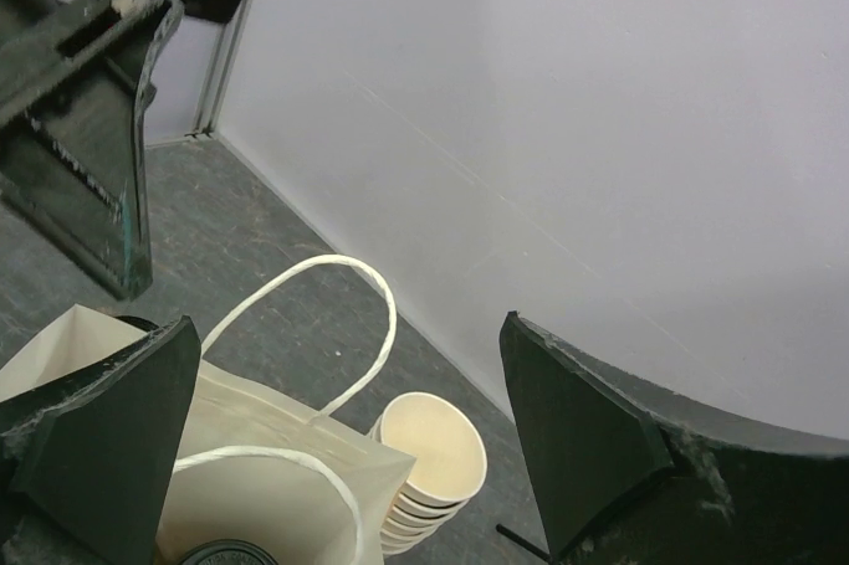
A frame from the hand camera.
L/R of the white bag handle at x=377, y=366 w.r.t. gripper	right
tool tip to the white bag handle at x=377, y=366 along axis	61 millimetres
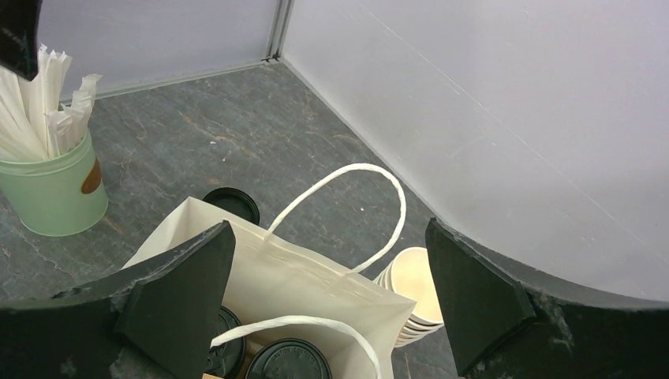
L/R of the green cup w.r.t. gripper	left
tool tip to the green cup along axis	178 millimetres
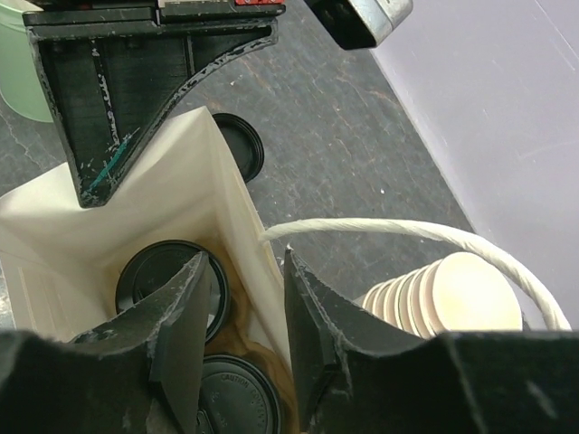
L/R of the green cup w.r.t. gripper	left
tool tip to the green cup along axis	280 millimetres
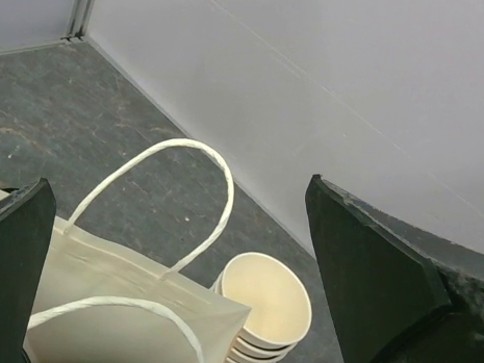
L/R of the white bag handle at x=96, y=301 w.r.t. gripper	left
